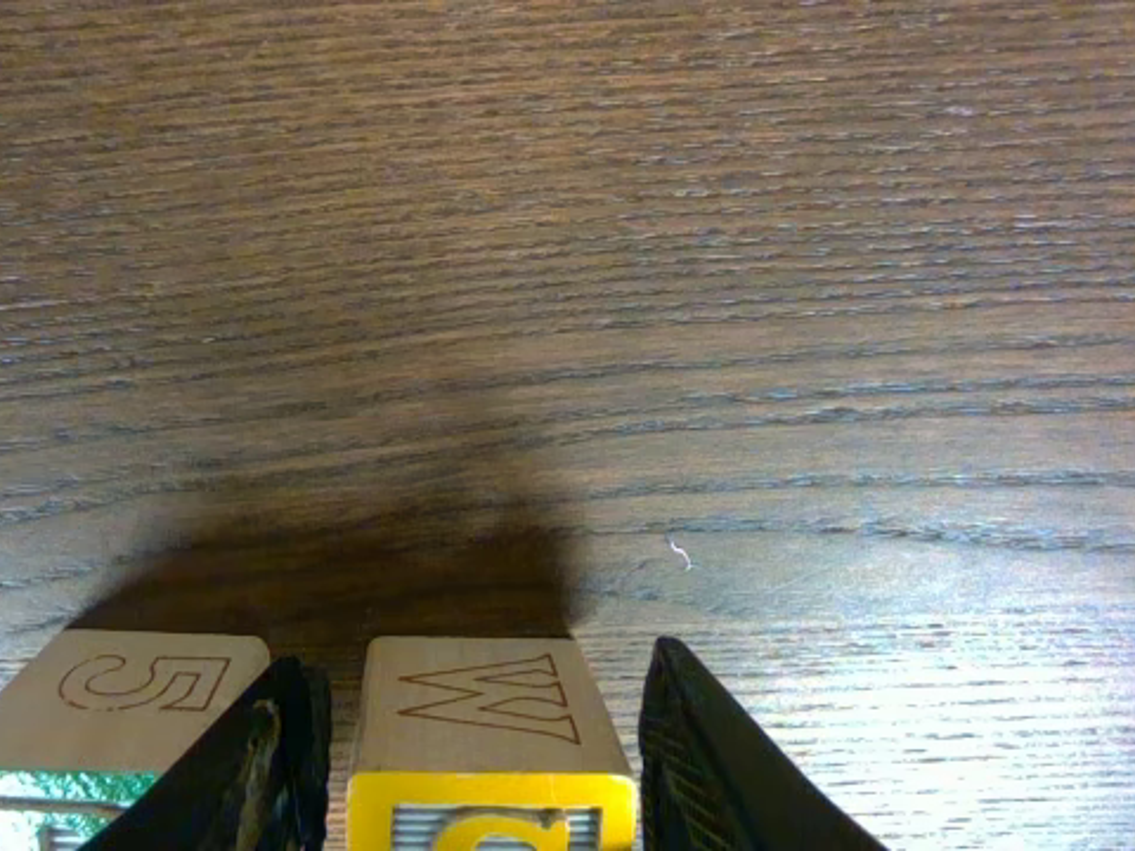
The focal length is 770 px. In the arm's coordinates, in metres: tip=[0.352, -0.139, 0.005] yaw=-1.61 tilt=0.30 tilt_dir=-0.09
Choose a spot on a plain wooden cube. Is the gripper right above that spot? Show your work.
Plain wooden cube: at (117, 696)
Spot straight below the gripper: (449, 698)
Gap right in the image ≈ -0.040 m
Gap up in the image ≈ 0.001 m
Image right, in the arm's axes = (cos(yaw), sin(yaw)) = (cos(-1.61), sin(-1.61)) = (-0.039, -0.999)
Image up, in the arm's axes = (-sin(yaw), cos(yaw)) = (0.999, -0.039)
Move = gap right × image right + gap up × image up = -0.040 × (-0.039, -0.999) + 0.001 × (0.999, -0.039) = (0.003, 0.040) m
Goal = tip + move = (0.352, -0.139) + (0.003, 0.040) = (0.355, -0.099) m
Length of the move = √(0.003² + 0.040²) = 0.040 m
Lined up (within 0.02 m)? 0.040 ≥ 0.02, so no
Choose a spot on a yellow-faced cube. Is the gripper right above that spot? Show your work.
Yellow-faced cube: at (490, 759)
Spot straight below the gripper: (449, 698)
Gap right in the image ≈ 0.004 m
Gap up in the image ≈ 0.001 m
Image right, in the arm's axes = (cos(yaw), sin(yaw)) = (cos(-1.61), sin(-1.61)) = (-0.039, -0.999)
Image up, in the arm's axes = (-sin(yaw), cos(yaw)) = (0.999, -0.039)
Move = gap right × image right + gap up × image up = 0.004 × (-0.039, -0.999) + 0.001 × (0.999, -0.039) = (0.001, -0.004) m
Goal = tip + move = (0.352, -0.139) + (0.001, -0.004) = (0.353, -0.143) m
Length of the move = √(0.001² + (-0.004)²) = 0.004 m
Lined up (within 0.02 m)? 0.004 < 0.02, so yes
